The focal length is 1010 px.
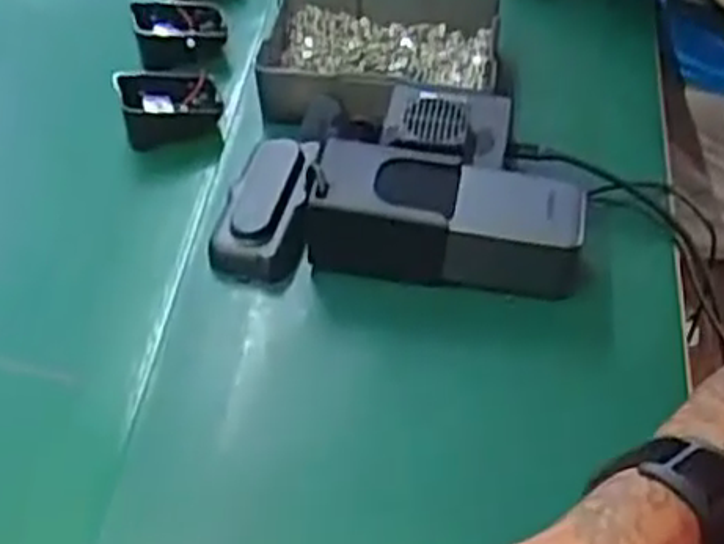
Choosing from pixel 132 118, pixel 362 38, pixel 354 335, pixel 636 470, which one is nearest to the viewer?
pixel 636 470

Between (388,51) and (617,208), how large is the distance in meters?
0.222

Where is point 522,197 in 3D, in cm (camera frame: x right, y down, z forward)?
(9.2, -4.3, 57.8)

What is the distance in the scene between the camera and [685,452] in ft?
1.192

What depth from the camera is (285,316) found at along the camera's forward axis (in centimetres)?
59.0

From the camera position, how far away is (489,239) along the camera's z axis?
1.864 feet

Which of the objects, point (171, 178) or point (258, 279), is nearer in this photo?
point (258, 279)

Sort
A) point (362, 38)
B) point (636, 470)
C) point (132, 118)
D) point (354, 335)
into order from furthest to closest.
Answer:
1. point (362, 38)
2. point (132, 118)
3. point (354, 335)
4. point (636, 470)

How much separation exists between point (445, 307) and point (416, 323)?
0.065 feet

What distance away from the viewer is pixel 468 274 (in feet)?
1.945

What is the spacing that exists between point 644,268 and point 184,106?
32.8 cm

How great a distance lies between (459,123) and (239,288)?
16.8 centimetres

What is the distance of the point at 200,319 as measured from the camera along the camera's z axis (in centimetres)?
57.5

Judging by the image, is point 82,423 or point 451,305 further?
point 82,423

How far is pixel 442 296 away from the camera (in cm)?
60.1

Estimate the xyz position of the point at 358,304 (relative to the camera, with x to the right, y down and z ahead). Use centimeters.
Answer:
(-0.2, 1.9, 60.2)

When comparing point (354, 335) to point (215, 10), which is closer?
point (354, 335)

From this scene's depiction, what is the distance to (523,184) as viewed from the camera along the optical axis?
588 millimetres

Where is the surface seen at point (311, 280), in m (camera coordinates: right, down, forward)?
(-0.030, 0.005, 0.611)

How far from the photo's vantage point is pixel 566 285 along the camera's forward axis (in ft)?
1.958

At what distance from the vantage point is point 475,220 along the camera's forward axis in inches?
22.18

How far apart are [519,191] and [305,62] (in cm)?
23.2

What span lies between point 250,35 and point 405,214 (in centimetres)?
27.0
